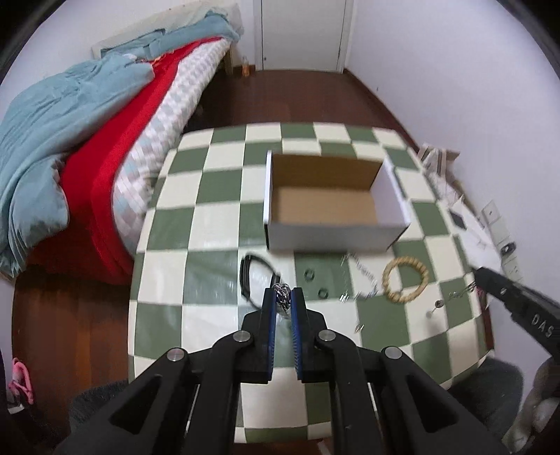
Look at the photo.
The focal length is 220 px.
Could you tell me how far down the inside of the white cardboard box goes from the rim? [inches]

2.7

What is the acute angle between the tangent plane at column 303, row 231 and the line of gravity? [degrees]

0

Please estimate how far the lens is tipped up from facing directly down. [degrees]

31

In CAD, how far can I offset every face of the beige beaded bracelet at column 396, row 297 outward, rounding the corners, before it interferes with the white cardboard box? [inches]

0.7

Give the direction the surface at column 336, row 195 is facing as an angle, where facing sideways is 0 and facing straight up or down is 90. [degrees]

87

